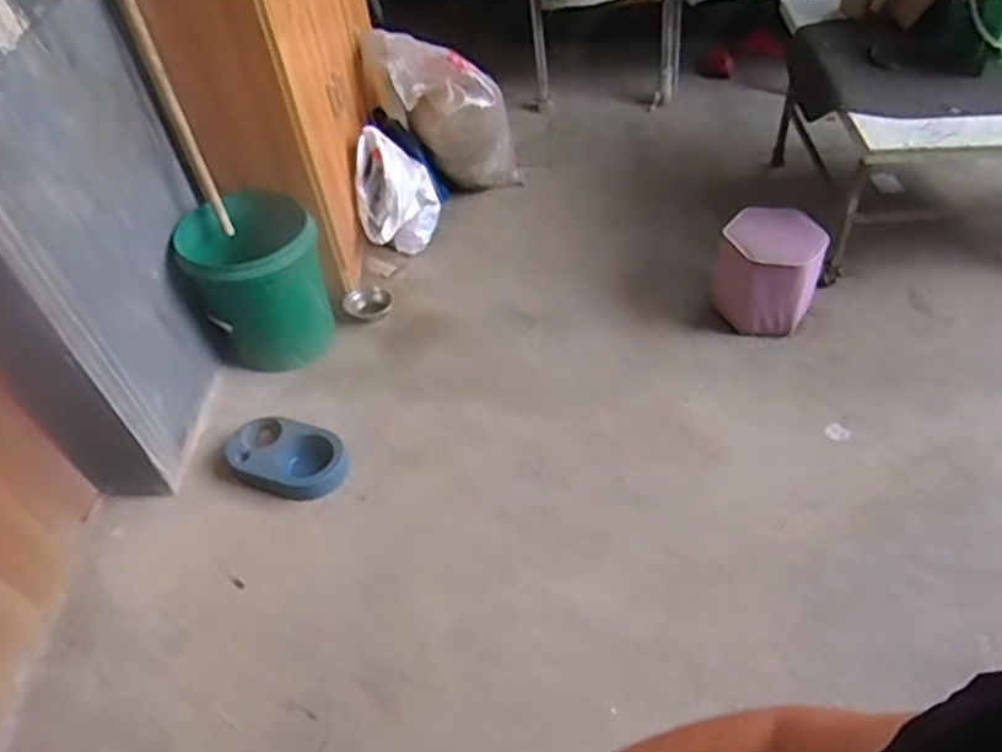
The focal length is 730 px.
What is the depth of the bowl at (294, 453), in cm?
178.8
